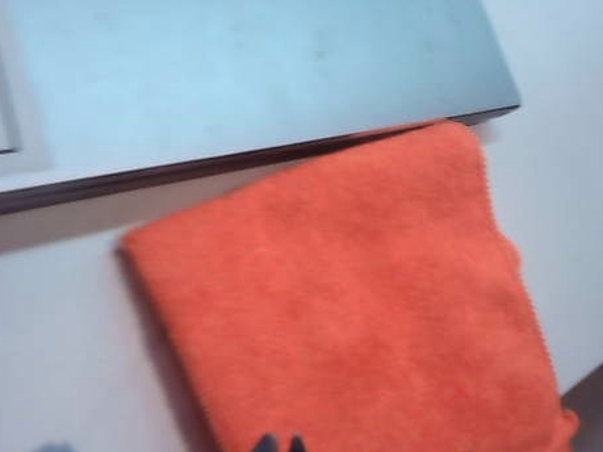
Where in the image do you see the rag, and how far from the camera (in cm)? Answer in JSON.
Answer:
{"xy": [355, 325], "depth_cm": 21.6}

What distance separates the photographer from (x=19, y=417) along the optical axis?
0.17 meters

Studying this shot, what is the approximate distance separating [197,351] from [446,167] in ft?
0.43

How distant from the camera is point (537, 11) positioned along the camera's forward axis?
1.253 feet

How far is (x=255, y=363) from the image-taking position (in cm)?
18.9

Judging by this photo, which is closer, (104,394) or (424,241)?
(104,394)

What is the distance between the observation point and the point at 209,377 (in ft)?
0.59

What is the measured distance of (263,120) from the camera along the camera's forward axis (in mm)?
214

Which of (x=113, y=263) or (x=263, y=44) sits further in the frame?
(x=263, y=44)

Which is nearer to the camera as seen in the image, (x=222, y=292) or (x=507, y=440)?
(x=222, y=292)

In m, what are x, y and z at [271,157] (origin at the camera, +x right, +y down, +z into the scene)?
(-0.011, -0.025, 0.220)

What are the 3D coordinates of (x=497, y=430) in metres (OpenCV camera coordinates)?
(0.077, 0.080, 0.232)

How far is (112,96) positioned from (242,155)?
0.04 metres

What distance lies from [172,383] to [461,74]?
195 millimetres

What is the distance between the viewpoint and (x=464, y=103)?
0.28 metres

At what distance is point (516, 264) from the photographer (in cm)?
26.5

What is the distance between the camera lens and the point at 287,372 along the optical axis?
0.19 metres
